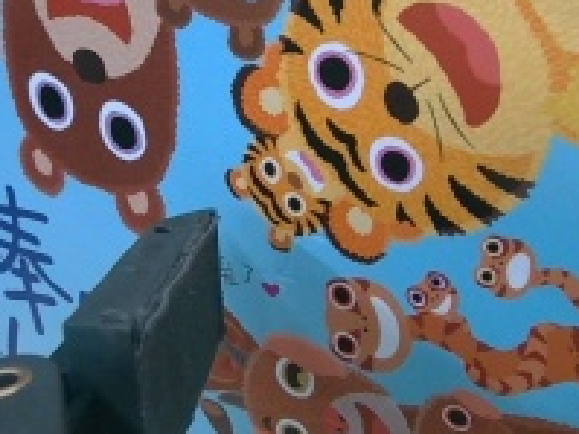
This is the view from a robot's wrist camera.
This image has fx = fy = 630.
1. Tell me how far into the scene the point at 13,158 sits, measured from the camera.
The range from the camera to the point at 13,158 is 13.2 cm.
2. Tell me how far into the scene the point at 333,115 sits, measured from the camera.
The range from the camera to the point at 333,115 is 8.4 cm.
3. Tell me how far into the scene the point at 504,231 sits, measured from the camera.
The range from the camera to the point at 504,231 is 7.7 cm.
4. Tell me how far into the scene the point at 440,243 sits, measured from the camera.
The range from the camera to the point at 440,243 is 8.2 cm.
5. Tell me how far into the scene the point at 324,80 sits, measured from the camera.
The range from the camera to the point at 324,80 is 8.3 cm.
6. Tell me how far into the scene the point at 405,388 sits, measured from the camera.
The range from the camera to the point at 405,388 is 9.2 cm.
